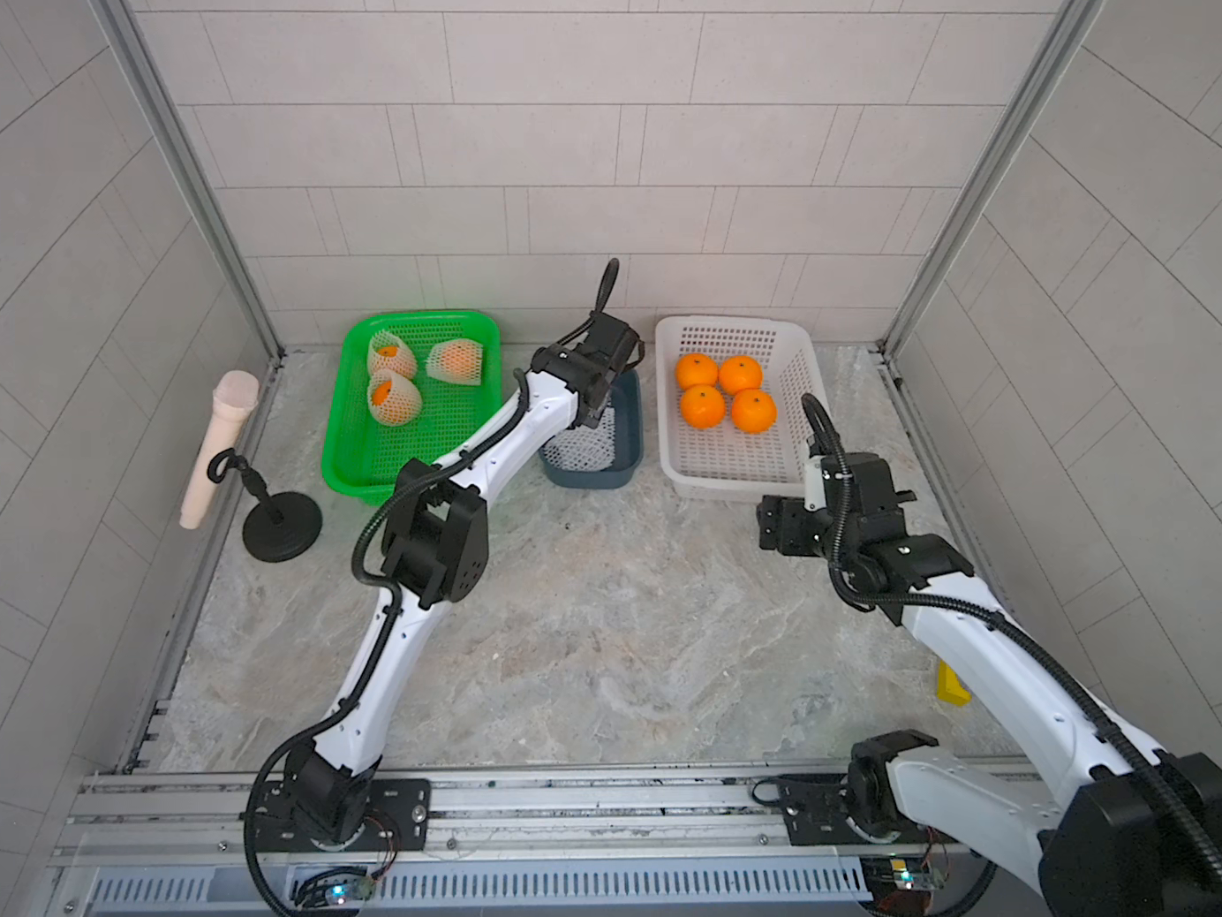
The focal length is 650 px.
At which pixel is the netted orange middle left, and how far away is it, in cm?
(394, 398), 104.5 cm
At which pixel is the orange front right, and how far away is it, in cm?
(689, 369), 113.2 cm
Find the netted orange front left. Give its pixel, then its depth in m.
(702, 406), 1.078 m
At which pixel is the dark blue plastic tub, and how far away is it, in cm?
(626, 462), 104.1 cm
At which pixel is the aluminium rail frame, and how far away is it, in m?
(596, 860), 0.720 m
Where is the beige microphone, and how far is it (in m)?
(234, 394), 0.763 m
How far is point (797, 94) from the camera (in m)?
0.92
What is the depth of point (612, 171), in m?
1.00
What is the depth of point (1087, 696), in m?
0.46
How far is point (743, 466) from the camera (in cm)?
105.1
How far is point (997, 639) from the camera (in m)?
0.50
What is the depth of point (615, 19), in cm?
83.4
